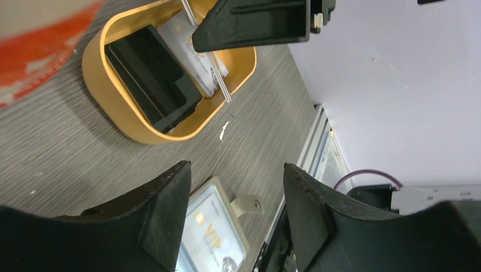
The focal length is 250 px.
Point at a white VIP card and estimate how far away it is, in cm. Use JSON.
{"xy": [176, 29], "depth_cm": 24.7}
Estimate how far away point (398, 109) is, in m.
0.513
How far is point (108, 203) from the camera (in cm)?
8.3
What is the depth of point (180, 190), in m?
0.120
